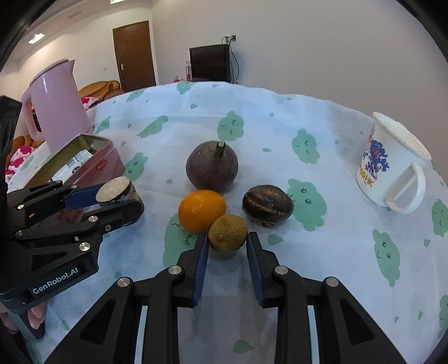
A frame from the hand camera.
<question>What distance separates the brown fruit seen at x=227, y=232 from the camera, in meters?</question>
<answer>Approx. 0.110m.</answer>
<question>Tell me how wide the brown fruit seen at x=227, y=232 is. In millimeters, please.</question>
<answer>Approx. 29mm.</answer>
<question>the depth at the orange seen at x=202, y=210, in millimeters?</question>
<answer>Approx. 128mm.</answer>
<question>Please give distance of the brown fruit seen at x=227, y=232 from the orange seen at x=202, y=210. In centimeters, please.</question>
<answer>Approx. 2.9cm.</answer>
